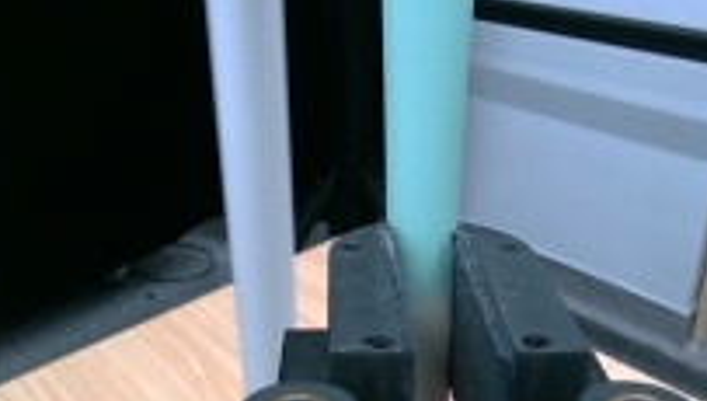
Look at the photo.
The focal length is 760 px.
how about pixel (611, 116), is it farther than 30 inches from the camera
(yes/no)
Yes.
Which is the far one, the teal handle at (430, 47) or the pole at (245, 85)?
The pole.
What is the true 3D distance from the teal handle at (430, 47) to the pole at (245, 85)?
11.5 centimetres.
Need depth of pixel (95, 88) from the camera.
150.7 centimetres.
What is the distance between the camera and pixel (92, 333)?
159.1 centimetres.
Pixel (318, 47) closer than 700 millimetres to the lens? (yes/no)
No.
